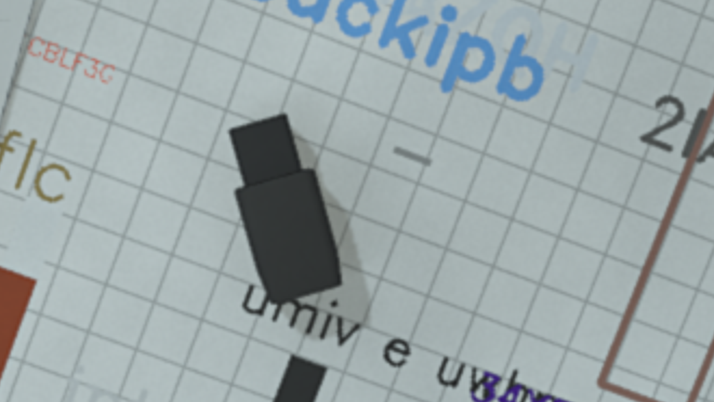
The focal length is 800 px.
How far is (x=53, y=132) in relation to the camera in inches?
6.07

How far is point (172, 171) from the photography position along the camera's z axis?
15.9cm

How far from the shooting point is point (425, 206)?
16.9 cm

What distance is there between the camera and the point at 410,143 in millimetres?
167

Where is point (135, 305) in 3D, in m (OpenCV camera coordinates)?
(-0.045, 0.022, 0.159)

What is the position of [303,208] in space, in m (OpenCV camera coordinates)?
(-0.010, 0.001, 0.152)

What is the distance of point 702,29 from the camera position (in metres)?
0.18

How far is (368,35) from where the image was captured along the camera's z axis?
0.541 ft

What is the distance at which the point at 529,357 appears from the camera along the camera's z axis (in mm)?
174

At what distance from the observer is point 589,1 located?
0.17 metres

